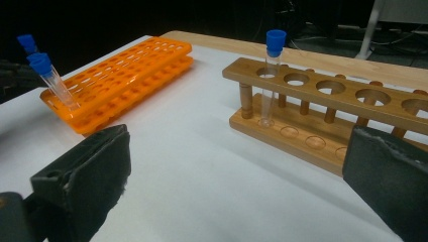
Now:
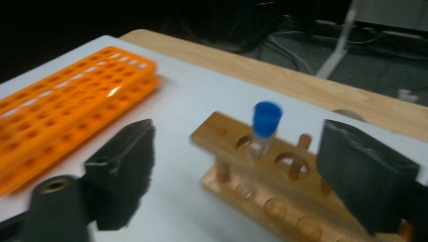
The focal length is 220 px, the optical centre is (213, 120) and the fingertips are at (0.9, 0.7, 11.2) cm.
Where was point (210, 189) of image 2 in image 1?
[237, 123]
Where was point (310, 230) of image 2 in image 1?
[316, 143]
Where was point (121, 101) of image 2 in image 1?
[164, 74]
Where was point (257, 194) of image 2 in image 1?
[274, 124]
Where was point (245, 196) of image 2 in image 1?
[265, 126]
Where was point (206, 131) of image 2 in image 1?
[234, 67]
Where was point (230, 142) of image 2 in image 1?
[252, 71]
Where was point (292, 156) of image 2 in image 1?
[297, 77]
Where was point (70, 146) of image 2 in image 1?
[127, 103]
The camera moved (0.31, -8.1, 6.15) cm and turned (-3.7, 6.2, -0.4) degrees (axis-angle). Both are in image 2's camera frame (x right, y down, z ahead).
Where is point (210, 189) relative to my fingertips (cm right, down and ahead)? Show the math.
Same point in image 1: (237, 123)
Lens distortion: small
Without the rotation = (237, 123) rotated by (3.7, -6.2, 0.4) degrees = (213, 109)
Parallax in y = 109 − 189 = -80 px
Pixels from centre = 109 − 120 = -11 px
Depth = (focal length × move down − pixels from centre × move ahead) ÷ parallax = (220 × (-8.1) − (-11) × 6.15) ÷ (-80) = (-1782 − (-67.65)) ÷ (-80) = -1714.35 ÷ (-80) = 21.4 cm
Right of the camera = (x − centre x) × depth ÷ focal length = (210 − 213) × 21.4 ÷ 220 = -0.3 cm
Down from the camera = (y − centre y) × depth ÷ focal length = (189 − 120) × 21.4 ÷ 220 = 6.7 cm
From the fingertips = (right, down, depth) − fingertips = (-0.3, 6.7, 21.4) − (0.9, 0.7, 11.2) = (-1.2, 6.0, 10.2) cm
Would the fingertips close on that exact spot? no
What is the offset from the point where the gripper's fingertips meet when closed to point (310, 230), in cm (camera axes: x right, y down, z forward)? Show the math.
Same point in image 1: (316, 143)
Lens distortion: small
Without the rotation = (316, 143) rotated by (3.7, -6.2, 0.4) degrees = (288, 129)
Parallax in y = 129 − 230 = -101 px
Pixels from centre = 129 − 120 = 9 px
Depth = (focal length × move down − pixels from centre × move ahead) ÷ parallax = (220 × (-8.1) − 9 × 6.15) ÷ (-101) = (-1782 − 55.35) ÷ (-101) = -1837.35 ÷ (-101) = 18.2 cm
Right of the camera = (x − centre x) × depth ÷ focal length = (310 − 213) × 18.2 ÷ 220 = 8.0 cm
Down from the camera = (y − centre y) × depth ÷ focal length = (230 − 120) × 18.2 ÷ 220 = 9.1 cm
From the fingertips = (right, down, depth) − fingertips = (8.0, 9.1, 18.2) − (0.9, 0.7, 11.2) = (7.1, 8.4, 7.0) cm
Would the fingertips close on that exact spot? no
